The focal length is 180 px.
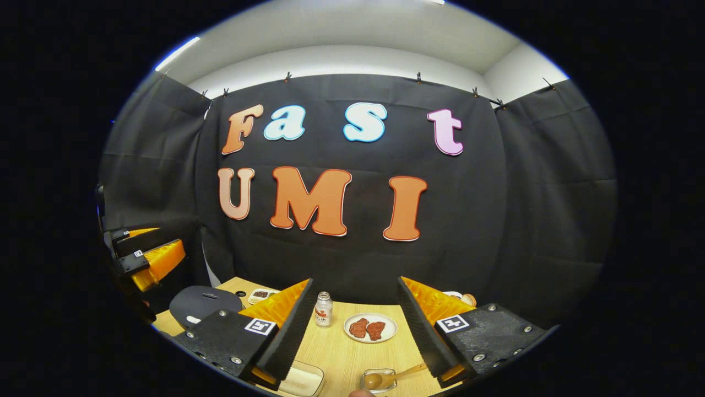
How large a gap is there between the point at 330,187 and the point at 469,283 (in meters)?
0.893

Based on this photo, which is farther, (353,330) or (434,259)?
(434,259)

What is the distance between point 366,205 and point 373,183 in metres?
0.111

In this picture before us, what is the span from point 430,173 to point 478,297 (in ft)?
2.746

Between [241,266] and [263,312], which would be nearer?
[263,312]

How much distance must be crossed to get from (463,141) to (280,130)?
91.1cm

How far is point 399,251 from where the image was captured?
72.1 cm

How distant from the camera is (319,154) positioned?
2.476 ft

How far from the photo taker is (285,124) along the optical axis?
0.760m

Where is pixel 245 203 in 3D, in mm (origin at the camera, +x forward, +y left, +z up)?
(767, 534, -8)

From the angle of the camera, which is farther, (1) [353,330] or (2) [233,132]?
(2) [233,132]

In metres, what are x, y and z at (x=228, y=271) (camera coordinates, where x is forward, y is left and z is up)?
(0.769, 0.727, -0.459)

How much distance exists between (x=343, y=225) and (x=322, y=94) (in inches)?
30.30

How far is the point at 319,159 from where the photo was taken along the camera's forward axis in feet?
2.474

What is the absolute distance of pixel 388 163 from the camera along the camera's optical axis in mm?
731

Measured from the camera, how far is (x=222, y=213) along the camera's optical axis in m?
0.820

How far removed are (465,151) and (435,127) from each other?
0.656ft

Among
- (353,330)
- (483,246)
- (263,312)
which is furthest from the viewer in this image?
(483,246)

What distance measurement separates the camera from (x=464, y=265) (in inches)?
27.08

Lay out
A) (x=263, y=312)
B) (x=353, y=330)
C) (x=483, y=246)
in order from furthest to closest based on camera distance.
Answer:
(x=483, y=246) → (x=353, y=330) → (x=263, y=312)

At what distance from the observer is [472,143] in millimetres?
703

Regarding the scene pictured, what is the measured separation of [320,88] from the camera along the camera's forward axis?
0.764 m

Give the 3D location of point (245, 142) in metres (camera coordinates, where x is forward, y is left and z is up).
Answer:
(0.778, 0.583, 0.366)
